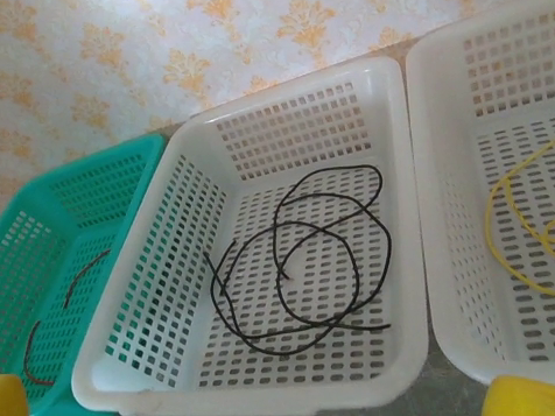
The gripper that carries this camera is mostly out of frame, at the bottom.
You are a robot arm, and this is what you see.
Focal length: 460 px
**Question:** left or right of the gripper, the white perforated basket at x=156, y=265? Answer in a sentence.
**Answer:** To line up with the white perforated basket at x=156, y=265, the gripper must shift left.

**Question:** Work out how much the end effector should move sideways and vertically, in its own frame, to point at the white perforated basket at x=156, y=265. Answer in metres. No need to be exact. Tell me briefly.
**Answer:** Move the gripper 0.09 metres left and 0.15 metres down.

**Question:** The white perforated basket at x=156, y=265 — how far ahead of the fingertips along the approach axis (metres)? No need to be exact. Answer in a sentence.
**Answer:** For the fingertips to be even with the white perforated basket at x=156, y=265, the arm must advance 0.31 metres.

